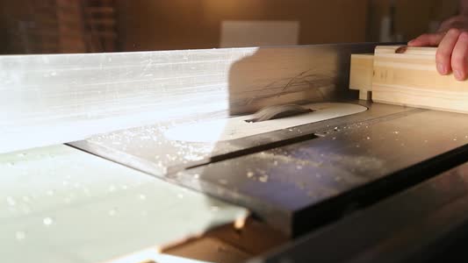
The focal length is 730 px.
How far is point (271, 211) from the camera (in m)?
0.74
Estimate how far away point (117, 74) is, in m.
1.00
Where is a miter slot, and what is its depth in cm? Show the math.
Pixel: (255, 149)
Edges: (185, 168), (315, 135)
Span in the image = √((315 − 185)² + (168 − 135)²) = 134 px
True span ≈ 17.0 cm
Depth = focal length × true span / span in the image = 730 × 17.0 / 134 = 92.6 cm
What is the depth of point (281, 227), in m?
0.73
